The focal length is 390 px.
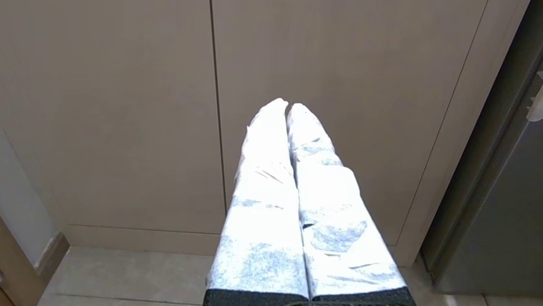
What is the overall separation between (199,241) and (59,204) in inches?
13.98

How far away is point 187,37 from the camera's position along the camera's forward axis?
629 millimetres

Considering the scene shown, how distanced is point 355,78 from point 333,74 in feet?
0.125

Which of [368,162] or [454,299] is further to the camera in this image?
[454,299]

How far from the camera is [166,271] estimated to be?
982 millimetres

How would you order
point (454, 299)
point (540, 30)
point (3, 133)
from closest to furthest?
point (540, 30), point (3, 133), point (454, 299)

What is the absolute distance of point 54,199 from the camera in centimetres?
90.7

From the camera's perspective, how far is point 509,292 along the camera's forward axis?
941 millimetres

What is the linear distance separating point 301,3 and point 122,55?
321 millimetres

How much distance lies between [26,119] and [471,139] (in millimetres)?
885

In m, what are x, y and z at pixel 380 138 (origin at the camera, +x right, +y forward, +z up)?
(0.207, 0.742, 0.028)

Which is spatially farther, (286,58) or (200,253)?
(200,253)

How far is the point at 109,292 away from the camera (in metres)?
0.943

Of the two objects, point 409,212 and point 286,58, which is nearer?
point 286,58

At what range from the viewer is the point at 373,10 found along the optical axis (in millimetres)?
586

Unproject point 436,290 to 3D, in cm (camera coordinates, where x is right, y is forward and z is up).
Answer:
(39.9, 96.1, -33.4)

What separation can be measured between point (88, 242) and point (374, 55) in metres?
0.861

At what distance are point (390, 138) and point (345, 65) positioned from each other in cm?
18.2

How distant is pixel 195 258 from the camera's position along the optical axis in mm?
1013

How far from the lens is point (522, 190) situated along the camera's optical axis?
0.701 meters

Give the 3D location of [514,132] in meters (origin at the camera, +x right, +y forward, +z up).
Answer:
(0.390, 0.631, 0.034)

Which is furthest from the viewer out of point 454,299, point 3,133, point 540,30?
point 454,299

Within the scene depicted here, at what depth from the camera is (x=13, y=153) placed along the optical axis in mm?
807
